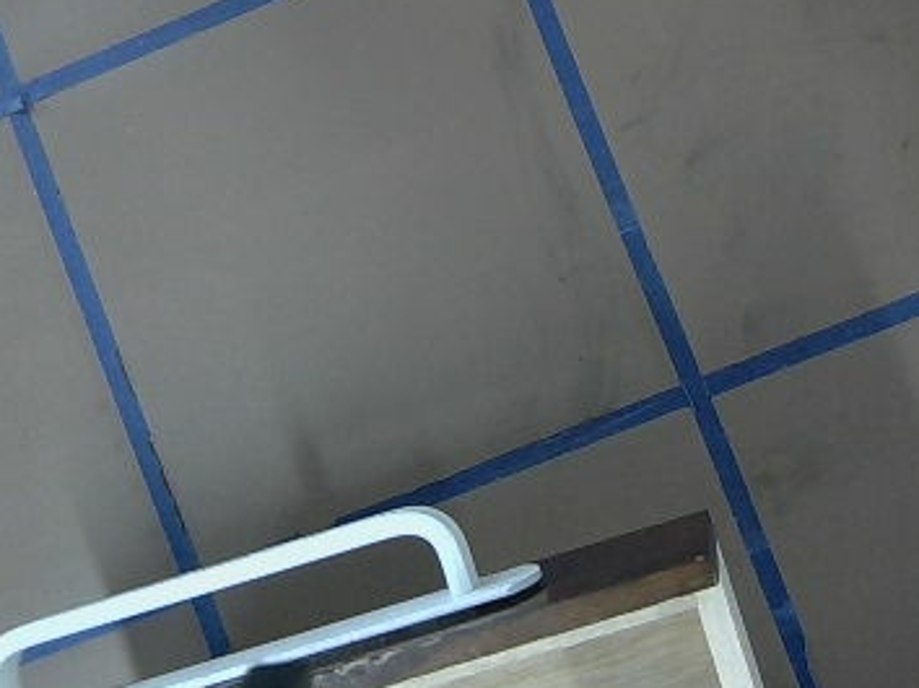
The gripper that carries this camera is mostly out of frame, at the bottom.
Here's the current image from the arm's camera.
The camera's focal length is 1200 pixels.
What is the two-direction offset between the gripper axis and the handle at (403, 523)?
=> Left 7.0 cm, down 5.3 cm.
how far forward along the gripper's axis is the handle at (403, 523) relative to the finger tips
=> Roughly 22.0 cm.
